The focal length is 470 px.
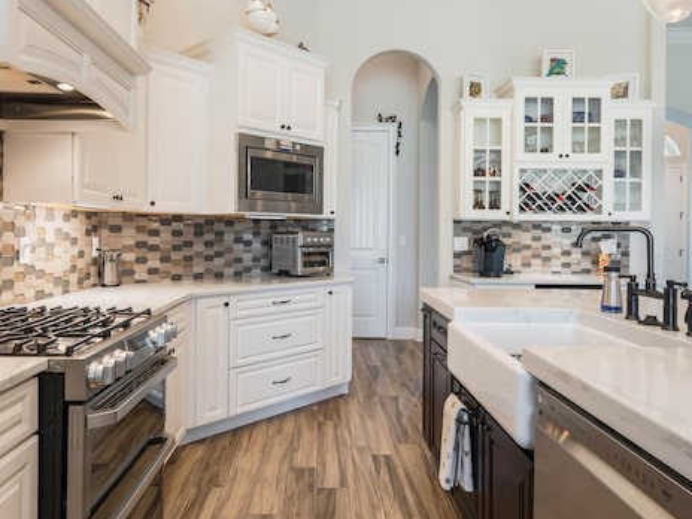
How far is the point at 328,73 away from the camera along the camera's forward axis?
13.0ft

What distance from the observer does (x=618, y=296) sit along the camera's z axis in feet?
6.28

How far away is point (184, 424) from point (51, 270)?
1062 millimetres

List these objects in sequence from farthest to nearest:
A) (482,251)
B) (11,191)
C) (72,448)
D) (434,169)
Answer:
(434,169)
(482,251)
(11,191)
(72,448)

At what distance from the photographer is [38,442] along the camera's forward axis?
4.00 feet

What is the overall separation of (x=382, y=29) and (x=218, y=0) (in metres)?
1.42

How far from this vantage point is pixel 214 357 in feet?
8.80

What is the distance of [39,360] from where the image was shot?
121 cm

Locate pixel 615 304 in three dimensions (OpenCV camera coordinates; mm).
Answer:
(1027, 171, 1911)

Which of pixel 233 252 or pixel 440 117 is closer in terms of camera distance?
pixel 233 252

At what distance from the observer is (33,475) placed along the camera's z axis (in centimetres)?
120

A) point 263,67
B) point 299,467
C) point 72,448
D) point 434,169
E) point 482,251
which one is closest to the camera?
point 72,448

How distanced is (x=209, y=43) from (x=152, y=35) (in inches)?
18.8

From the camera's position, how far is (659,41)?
416cm

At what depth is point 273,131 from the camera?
10.2ft

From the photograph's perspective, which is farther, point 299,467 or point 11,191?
point 299,467

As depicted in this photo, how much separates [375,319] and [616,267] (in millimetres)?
3686

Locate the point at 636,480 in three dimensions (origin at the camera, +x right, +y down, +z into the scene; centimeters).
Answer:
(47, 36, 83)

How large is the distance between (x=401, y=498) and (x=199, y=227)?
7.00 ft

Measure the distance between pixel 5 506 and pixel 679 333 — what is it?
188 cm

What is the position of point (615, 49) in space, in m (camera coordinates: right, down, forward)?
(2.31, -1.81, 4.21)

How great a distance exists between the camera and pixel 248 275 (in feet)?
11.6

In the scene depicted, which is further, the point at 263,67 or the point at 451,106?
the point at 451,106
